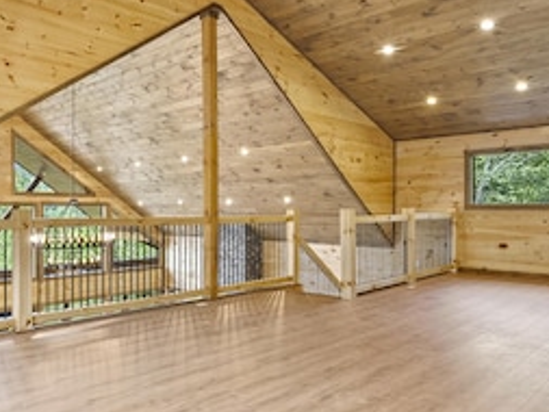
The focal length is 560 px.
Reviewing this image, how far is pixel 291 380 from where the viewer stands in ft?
11.2

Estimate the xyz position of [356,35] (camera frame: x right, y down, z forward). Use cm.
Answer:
(88, -201, 679)

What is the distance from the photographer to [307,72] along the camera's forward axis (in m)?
7.47

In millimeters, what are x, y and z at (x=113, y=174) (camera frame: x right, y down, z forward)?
(-3351, -648, 10898)

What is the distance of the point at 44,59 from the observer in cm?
411

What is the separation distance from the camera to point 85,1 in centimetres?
447

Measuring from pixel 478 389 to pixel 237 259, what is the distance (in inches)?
286

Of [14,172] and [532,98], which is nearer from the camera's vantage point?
[532,98]

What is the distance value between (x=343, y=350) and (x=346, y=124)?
15.4 feet

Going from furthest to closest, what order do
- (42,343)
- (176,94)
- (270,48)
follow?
(176,94)
(270,48)
(42,343)

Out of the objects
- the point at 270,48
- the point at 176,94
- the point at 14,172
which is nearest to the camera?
the point at 270,48

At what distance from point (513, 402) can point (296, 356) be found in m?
1.32

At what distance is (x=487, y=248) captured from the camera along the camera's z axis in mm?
8978

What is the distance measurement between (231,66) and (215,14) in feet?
4.01

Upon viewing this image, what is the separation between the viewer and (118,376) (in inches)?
130

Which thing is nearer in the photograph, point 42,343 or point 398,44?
point 42,343

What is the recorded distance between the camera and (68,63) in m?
4.30

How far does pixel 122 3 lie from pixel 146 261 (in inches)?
275

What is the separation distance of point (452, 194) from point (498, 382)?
19.1 feet

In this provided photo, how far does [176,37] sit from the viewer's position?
7.07 meters

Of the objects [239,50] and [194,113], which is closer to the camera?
[239,50]

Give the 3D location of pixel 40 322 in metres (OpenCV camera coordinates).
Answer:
(-1.98, 0.97, 4.36)

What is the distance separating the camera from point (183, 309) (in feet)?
17.6
